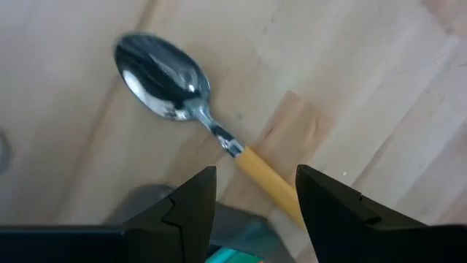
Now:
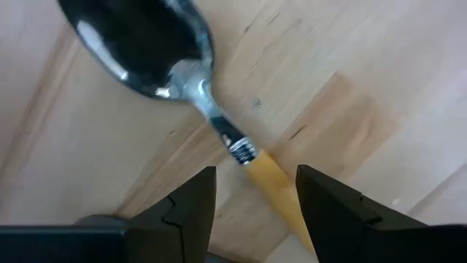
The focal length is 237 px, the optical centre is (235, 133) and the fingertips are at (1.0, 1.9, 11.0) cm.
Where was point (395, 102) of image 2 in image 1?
[330, 106]
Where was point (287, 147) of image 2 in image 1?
[264, 143]
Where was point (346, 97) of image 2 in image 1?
[297, 105]
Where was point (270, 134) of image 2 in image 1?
[251, 135]
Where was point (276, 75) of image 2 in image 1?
[250, 97]
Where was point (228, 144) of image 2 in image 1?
[223, 144]
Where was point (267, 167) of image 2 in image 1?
[251, 156]
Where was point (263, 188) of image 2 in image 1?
[251, 174]
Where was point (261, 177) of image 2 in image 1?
[248, 166]
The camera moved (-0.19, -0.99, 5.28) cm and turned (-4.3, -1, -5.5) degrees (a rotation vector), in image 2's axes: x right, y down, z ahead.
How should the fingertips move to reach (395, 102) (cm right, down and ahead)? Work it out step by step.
In image 1: (330, 106)
Lens distortion: small
Corrected for the turn = (330, 106) rotated by (4.3, 1, 5.5) degrees = (339, 97)
Shift in x = 339 − 395 = -56 px
Pixels from centre = 339 − 235 = 104 px
Depth = (focal length × move right − pixels from centre × move ahead) / shift = (237 × (-0.19) − 104 × 5.28) / (-56) = (-45.03 − 549.12) / (-56) = -594.15 / (-56) = 10.6 cm
Right of the camera = (x − centre x) × depth / focal length = (395 − 235) × 10.6 / 237 = 7.2 cm
Down from the camera = (y − centre y) × depth / focal length = (102 − 133) × 10.6 / 237 = -1.4 cm
Offset = (right, down, depth) − fingertips = (7.2, -1.4, 10.6) − (1.0, 1.9, 11.0) = (6.2, -3.3, -0.4) cm
Would closing now pinch that exact spot? no
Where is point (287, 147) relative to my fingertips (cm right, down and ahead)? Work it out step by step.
In image 1: (264, 143)
Lens distortion: small
Corrected for the turn = (264, 143) rotated by (4.3, 1, 5.5) degrees = (268, 128)
Shift in x = 268 − 287 = -19 px
Pixels from centre = 268 − 235 = 33 px
Depth = (focal length × move right − pixels from centre × move ahead) / shift = (237 × (-0.19) − 33 × 5.28) / (-19) = (-45.03 − 174.24) / (-19) = -219.27 / (-19) = 11.5 cm
Right of the camera = (x − centre x) × depth / focal length = (287 − 235) × 11.5 / 237 = 2.5 cm
Down from the camera = (y − centre y) × depth / focal length = (147 − 133) × 11.5 / 237 = 0.7 cm
Offset = (right, down, depth) − fingertips = (2.5, 0.7, 11.5) − (1.0, 1.9, 11.0) = (1.5, -1.2, 0.5) cm
Would closing now pinch that exact spot? maybe
